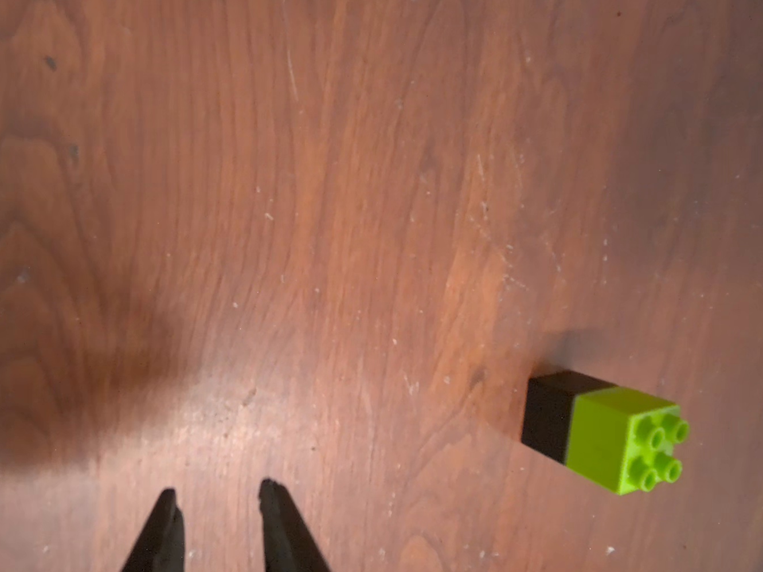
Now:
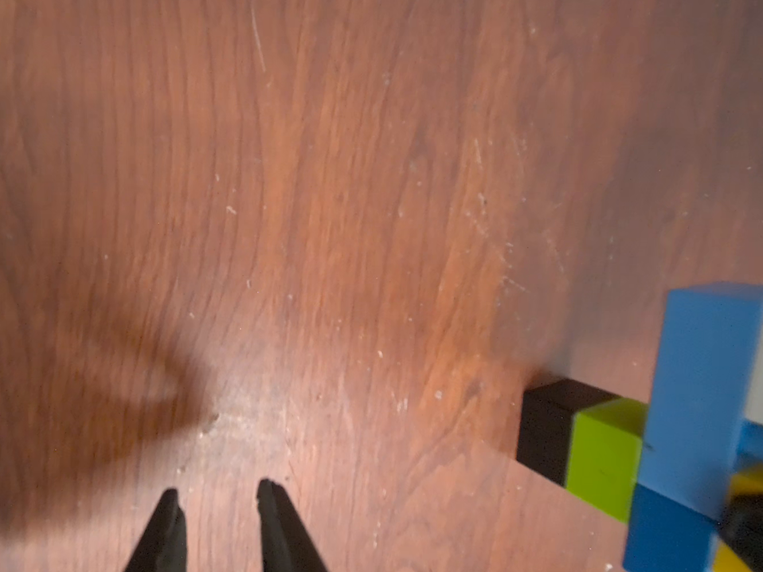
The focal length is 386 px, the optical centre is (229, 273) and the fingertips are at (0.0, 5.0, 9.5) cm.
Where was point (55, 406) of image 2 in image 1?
[125, 378]
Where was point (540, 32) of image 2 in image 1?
[535, 61]
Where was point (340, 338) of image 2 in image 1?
[360, 326]
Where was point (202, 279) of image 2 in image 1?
[244, 274]
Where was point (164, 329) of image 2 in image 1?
[213, 315]
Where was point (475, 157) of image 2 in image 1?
[477, 169]
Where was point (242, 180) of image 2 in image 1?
[278, 191]
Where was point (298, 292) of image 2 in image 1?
[324, 286]
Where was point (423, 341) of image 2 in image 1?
[433, 331]
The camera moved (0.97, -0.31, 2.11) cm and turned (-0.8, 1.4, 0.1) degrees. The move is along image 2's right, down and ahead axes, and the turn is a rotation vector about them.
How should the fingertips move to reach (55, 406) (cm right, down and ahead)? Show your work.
Match in image 1: (125, 378)
Lens distortion: small
Without the rotation = (125, 378) rotated by (0.8, -1.4, -0.1) degrees = (115, 373)
Disparity in x = 115 − 55 = 60 px
Pixels from centre = 115 − 229 = -114 px
Depth = (focal length × move right − pixels from centre × move ahead) ÷ disparity = (386 × 0.97 − (-114) × 2.11) ÷ 60 = (374.42 − (-240.54)) ÷ 60 = 614.96 ÷ 60 = 10.2 cm
Right of the camera ≈ -4.6 cm
Down from the camera ≈ 3.3 cm
Offset = (right, down, depth) − fingertips = (-4.6, 3.3, 10.2) − (0.0, 5.0, 9.5) = (-4.6, -1.7, 0.7) cm
Between the fingers? maybe
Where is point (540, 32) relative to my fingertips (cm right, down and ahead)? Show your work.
Match in image 1: (535, 61)
Lens distortion: small
Without the rotation = (535, 61) rotated by (0.8, -1.4, -0.1) degrees = (522, 57)
Disparity in y = 57 − 32 = 25 px
Pixels from centre = 57 − 273 = -216 px
Depth = (focal length × move down − pixels from centre × move ahead) ÷ disparity = (386 × (-0.31) − (-216) × 2.11) ÷ 25 = (-119.66 − (-455.76)) ÷ 25 = 336.1 ÷ 25 = 13.4 cm
Right of the camera ≈ 10.9 cm
Down from the camera ≈ -7.9 cm
Offset = (right, down, depth) − fingertips = (10.9, -7.9, 13.4) − (0.0, 5.0, 9.5) = (10.9, -12.9, 3.9) cm
Between the fingers? no
